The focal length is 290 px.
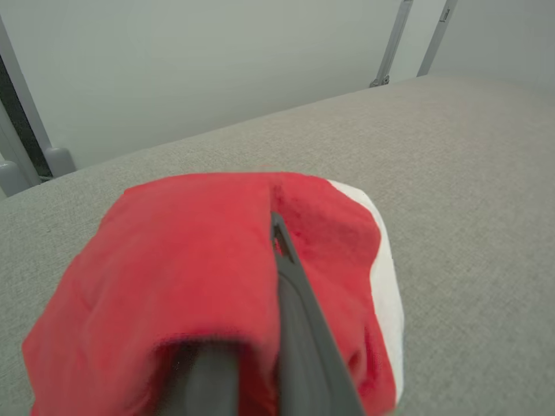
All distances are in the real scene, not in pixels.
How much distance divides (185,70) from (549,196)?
0.601 meters

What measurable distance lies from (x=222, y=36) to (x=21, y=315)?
595mm

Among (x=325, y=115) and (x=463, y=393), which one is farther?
(x=325, y=115)

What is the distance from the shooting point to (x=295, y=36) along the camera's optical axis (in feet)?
2.290

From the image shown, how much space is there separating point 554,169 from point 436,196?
7.05 inches

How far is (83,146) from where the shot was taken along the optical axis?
517mm

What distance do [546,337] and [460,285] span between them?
0.174 ft

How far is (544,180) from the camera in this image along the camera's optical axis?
295 millimetres

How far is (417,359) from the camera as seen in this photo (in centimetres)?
15.3

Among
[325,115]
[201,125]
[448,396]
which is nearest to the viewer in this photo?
[448,396]

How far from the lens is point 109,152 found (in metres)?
0.558

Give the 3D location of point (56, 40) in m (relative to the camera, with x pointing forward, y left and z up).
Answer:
(0.398, 0.338, 0.257)

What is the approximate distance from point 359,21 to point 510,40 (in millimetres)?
396

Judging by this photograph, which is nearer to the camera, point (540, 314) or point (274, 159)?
point (540, 314)

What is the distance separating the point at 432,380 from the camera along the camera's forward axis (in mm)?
146

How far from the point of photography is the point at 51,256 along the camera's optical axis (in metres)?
0.184

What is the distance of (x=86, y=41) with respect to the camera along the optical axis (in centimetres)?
42.5

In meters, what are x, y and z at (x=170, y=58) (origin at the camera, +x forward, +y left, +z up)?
(0.531, 0.207, 0.292)

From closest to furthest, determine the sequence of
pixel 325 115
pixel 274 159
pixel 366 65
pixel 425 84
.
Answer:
1. pixel 274 159
2. pixel 325 115
3. pixel 425 84
4. pixel 366 65

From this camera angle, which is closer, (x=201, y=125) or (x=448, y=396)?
(x=448, y=396)

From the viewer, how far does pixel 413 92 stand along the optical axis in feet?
1.543

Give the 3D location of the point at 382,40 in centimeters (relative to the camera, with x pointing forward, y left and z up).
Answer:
(94.9, -35.0, 56.0)

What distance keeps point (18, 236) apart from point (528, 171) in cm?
47.8
